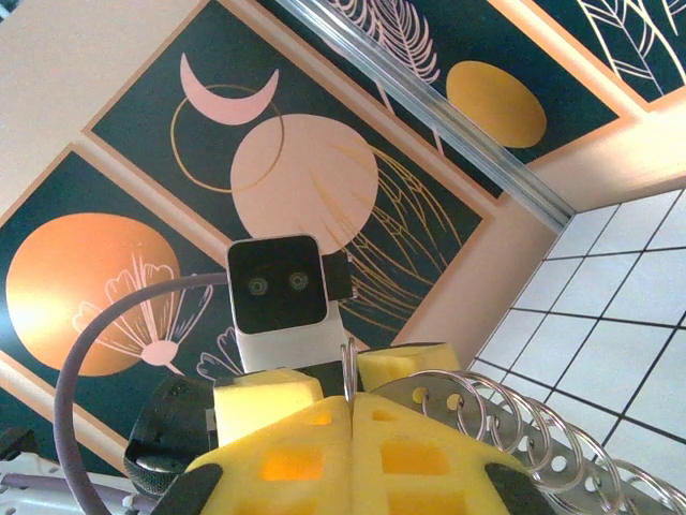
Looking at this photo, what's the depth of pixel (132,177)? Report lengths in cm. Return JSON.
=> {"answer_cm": 68.8}
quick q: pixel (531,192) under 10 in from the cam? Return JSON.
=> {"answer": false}
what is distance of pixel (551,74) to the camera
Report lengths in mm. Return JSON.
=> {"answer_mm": 541}
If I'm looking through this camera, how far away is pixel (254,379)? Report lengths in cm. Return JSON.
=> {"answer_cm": 12.3}
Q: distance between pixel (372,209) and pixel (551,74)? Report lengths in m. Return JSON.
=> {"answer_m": 0.331}
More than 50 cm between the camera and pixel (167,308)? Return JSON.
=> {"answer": true}
